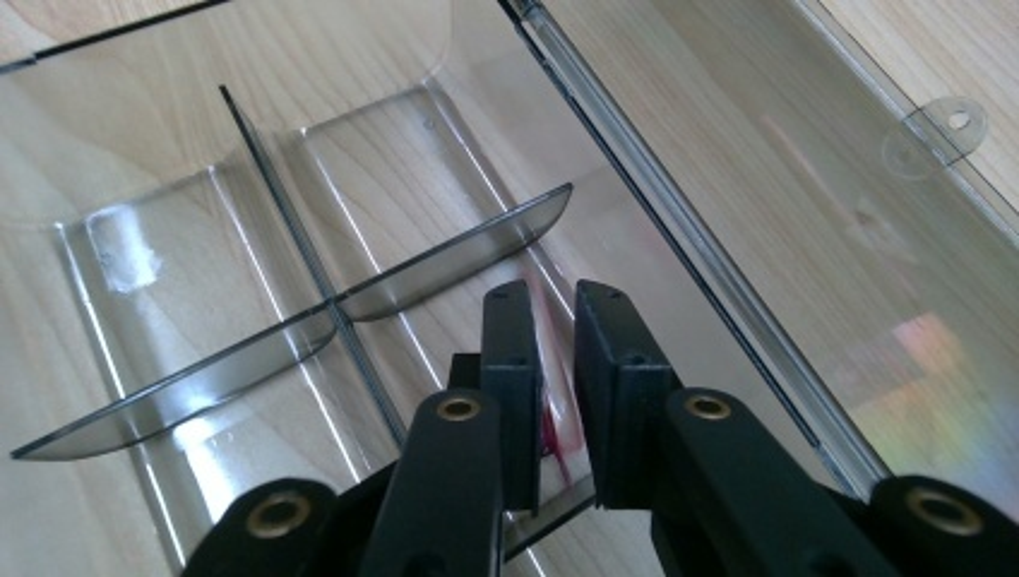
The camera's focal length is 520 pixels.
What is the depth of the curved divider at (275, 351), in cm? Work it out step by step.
Actual size ~ 12.0 cm
Edges: (49, 461), (564, 211)
Size in the image = sqrt((564 - 49)**2 + (461 - 211)**2) = 572 px
Distance from the camera = focal length * actual size / size in the image = 520 * 12.0 / 572 = 10.9 cm
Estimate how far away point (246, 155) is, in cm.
14.2
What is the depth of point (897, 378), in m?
0.14
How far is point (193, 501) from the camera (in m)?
0.12
